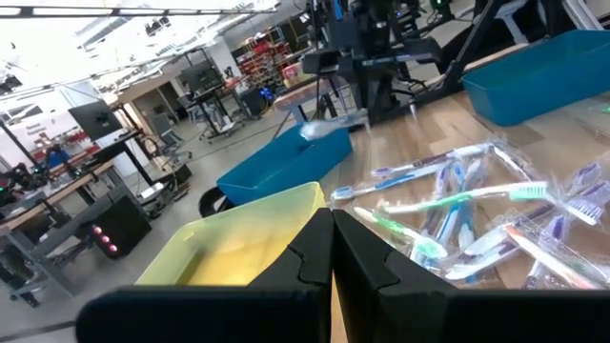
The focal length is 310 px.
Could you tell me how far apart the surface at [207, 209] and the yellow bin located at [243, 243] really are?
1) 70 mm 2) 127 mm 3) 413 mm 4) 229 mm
4)
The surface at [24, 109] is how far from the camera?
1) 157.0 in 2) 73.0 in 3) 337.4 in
1)
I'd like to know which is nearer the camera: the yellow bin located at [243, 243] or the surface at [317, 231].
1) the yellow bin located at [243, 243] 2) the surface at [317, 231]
2)
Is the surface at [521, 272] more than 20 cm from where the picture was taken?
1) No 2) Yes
2)
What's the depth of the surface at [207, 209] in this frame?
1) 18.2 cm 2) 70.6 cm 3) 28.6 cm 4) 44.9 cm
2)
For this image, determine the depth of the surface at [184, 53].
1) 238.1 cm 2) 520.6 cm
2)
